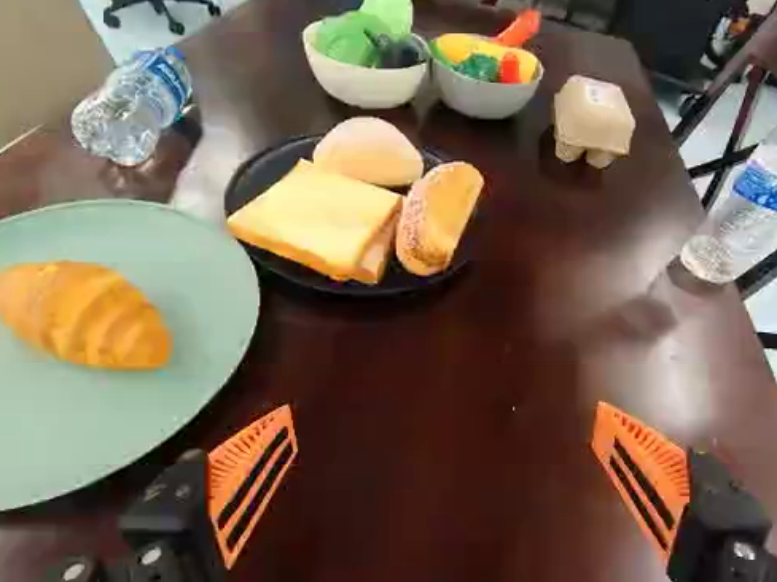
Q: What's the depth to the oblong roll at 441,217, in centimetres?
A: 32.5 centimetres.
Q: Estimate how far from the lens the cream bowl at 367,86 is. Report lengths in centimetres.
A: 48.0 centimetres.
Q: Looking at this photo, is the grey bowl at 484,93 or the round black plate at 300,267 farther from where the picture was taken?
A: The grey bowl.
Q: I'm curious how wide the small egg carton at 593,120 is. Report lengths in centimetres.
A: 11.0 centimetres.
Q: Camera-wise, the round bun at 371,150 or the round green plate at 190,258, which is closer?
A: The round green plate.
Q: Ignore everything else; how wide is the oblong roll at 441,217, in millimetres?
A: 60 millimetres.
